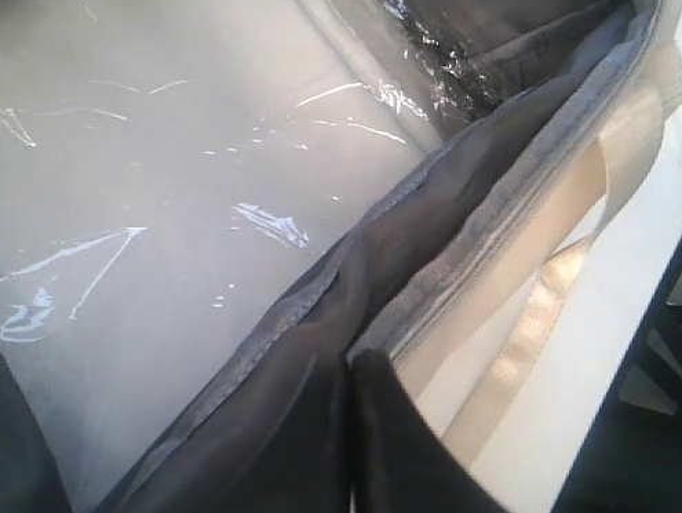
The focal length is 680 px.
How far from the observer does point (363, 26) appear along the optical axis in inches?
12.95

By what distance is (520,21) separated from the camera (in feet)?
1.021

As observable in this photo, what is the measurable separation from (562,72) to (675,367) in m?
0.430

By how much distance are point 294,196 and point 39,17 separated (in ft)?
0.427

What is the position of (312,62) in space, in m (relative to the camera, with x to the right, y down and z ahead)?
(-0.014, -0.093, 0.320)

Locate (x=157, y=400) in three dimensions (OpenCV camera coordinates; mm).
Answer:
(-71, 55, 267)

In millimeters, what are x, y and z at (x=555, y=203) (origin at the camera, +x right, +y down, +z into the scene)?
(89, -22, 280)

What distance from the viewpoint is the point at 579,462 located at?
0.375m

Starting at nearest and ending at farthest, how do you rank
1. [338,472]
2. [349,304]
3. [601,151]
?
[338,472] → [349,304] → [601,151]

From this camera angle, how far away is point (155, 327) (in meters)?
0.273

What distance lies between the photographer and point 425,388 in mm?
312

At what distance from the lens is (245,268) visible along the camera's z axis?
29.3cm

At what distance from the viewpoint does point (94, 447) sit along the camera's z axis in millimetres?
255

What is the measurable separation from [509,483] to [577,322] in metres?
0.103

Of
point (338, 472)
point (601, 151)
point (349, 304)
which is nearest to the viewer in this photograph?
point (338, 472)

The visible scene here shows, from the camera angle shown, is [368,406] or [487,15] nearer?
[368,406]

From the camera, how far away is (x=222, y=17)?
309 millimetres

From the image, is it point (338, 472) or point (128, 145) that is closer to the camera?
point (338, 472)

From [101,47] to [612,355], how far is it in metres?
0.320

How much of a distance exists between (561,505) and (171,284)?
0.774ft

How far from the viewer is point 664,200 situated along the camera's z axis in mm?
460

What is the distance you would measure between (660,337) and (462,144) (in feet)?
1.476
